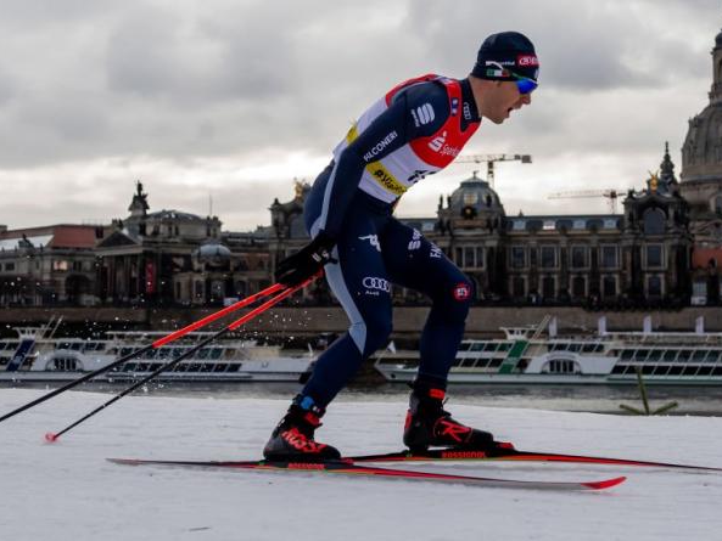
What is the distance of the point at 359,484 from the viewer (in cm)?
493

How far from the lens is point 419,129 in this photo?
5.55m

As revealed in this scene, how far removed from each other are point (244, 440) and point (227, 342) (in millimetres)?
48930

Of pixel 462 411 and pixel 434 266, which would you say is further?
pixel 462 411

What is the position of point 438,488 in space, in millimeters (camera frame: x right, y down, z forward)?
(309, 865, 4851)

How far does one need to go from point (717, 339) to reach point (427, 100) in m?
58.8

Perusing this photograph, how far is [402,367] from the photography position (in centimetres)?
5020

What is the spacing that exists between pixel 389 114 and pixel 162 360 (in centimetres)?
4216

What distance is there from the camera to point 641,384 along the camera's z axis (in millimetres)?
9781

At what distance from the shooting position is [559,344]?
178 feet

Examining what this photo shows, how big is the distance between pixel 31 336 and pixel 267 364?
945cm

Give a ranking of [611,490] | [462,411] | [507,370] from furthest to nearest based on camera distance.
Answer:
[507,370] > [462,411] > [611,490]

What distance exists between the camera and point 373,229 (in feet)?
18.5

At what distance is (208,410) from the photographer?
811 cm

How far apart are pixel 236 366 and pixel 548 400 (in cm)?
1490

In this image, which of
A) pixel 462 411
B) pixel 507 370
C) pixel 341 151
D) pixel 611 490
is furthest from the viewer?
pixel 507 370

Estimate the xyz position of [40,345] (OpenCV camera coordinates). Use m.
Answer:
(-14.73, 3.47, 56.56)

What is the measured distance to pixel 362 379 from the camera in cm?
5107

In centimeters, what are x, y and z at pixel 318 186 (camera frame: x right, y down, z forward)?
(-20, -40, 581)

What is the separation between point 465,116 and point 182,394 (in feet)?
109

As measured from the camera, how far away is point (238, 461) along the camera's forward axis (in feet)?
18.4

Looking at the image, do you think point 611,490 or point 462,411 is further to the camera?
point 462,411

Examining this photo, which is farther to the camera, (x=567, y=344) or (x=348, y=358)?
(x=567, y=344)
